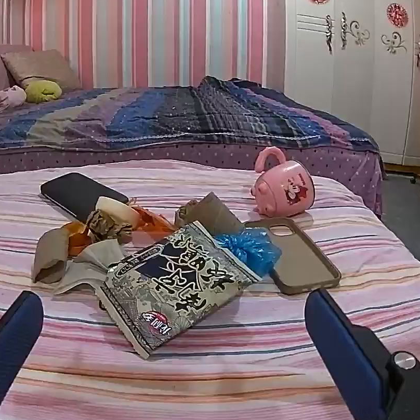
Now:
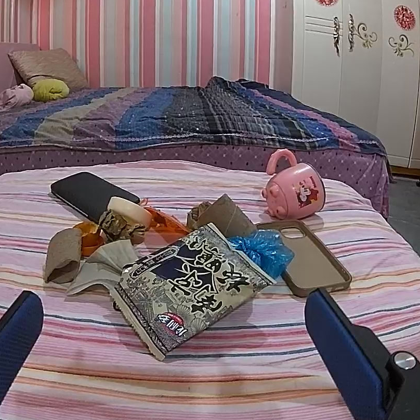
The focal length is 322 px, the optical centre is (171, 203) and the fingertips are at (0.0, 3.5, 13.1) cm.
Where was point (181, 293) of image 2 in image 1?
[165, 291]
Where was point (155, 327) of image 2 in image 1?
[139, 326]
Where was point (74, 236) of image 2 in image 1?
[61, 236]
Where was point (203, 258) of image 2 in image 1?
[187, 256]
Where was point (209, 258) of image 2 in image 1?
[194, 256]
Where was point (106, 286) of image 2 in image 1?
[92, 285]
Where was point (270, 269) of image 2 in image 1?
[256, 267]
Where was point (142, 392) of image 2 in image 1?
[127, 391]
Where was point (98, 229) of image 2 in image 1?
[86, 229]
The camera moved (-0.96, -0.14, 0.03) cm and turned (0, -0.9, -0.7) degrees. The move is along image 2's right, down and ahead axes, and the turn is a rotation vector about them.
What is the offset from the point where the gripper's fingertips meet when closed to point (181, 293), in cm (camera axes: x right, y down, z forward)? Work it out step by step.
In image 1: (165, 291)
Lens distortion: small
Corrected for the turn = (165, 291) rotated by (0, 0.9, 0.7) degrees = (169, 291)
Disparity in x = 169 − 181 = -12 px
Pixels from centre = 169 − 171 = -2 px
Depth = (focal length × move right − pixels from centre × move ahead) / disparity = (322 × (-0.96) − (-2) × 0.03) / (-12) = (-309.12 − (-0.06)) / (-12) = -309.06 / (-12) = 25.8 cm
Right of the camera = (x − centre x) × depth / focal length = (181 − 171) × 25.8 / 322 = 0.8 cm
Down from the camera = (y − centre y) × depth / focal length = (293 − 203) × 25.8 / 322 = 7.2 cm
Offset = (right, down, depth) − fingertips = (0.8, 7.2, 25.8) − (0.0, 3.5, 13.1) = (0.8, 3.7, 12.7) cm
Is that point where the fingertips would close? no
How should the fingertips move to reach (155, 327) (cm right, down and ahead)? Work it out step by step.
In image 1: (139, 326)
Lens distortion: too large to triangulate
Estimated depth ≈ 23.7 cm
Right of the camera ≈ -1.3 cm
Down from the camera ≈ 9.6 cm
Offset = (right, down, depth) − fingertips = (-1.3, 9.6, 23.7) − (0.0, 3.5, 13.1) = (-1.3, 6.1, 10.6) cm
Is that point where the fingertips would close? no
